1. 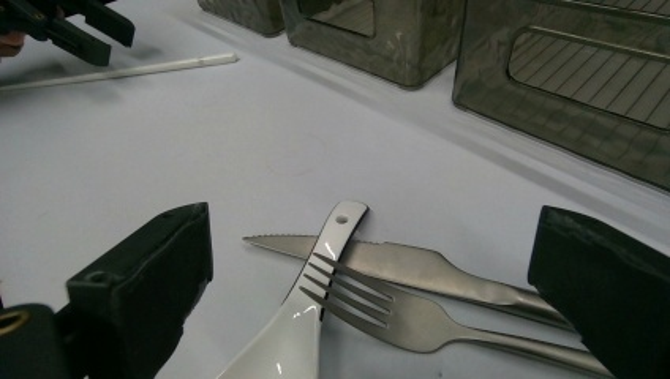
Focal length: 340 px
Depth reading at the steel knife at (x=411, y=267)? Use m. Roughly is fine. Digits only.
0.16
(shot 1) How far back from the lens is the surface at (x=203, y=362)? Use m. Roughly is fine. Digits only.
0.14
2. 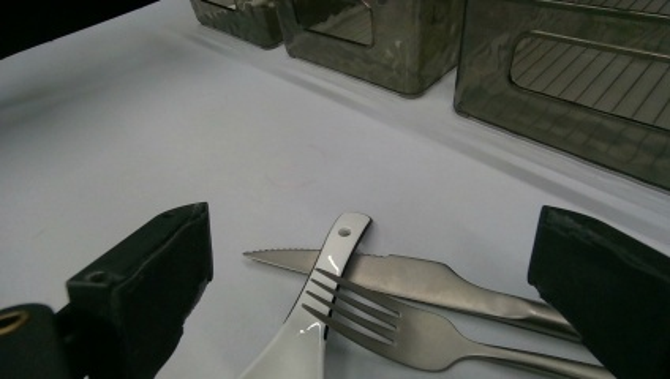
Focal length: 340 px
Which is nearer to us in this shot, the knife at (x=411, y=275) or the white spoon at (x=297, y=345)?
white spoon
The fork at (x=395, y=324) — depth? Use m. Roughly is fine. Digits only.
0.14
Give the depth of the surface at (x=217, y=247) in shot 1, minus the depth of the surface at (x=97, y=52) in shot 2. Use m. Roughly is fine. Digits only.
-0.23
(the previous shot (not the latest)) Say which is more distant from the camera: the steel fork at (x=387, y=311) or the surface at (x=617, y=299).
steel fork at (x=387, y=311)
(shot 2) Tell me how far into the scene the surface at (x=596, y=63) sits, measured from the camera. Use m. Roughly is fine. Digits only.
0.24
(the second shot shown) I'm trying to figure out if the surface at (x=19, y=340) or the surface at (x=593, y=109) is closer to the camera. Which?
surface at (x=19, y=340)
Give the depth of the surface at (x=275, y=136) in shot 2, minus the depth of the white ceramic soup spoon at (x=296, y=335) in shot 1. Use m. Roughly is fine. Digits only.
0.11
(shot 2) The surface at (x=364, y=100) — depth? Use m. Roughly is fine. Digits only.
0.26
